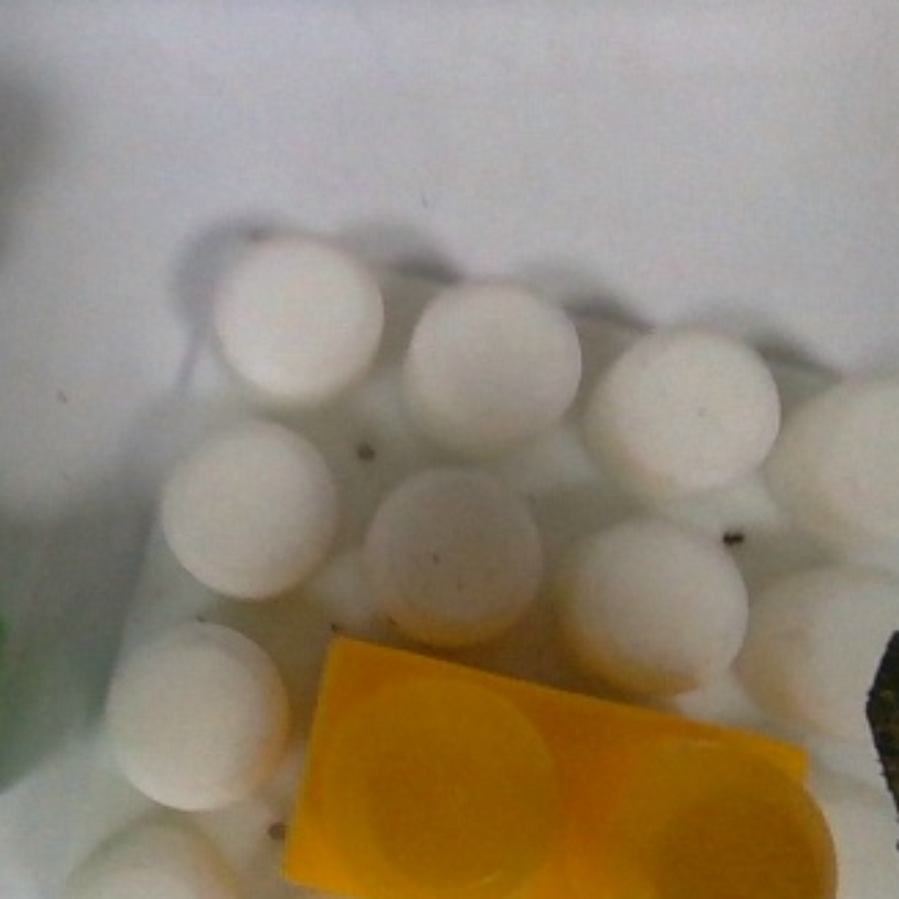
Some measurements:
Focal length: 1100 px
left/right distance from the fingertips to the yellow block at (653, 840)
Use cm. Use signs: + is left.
-3.0
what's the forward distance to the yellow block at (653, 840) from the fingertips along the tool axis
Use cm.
0.7
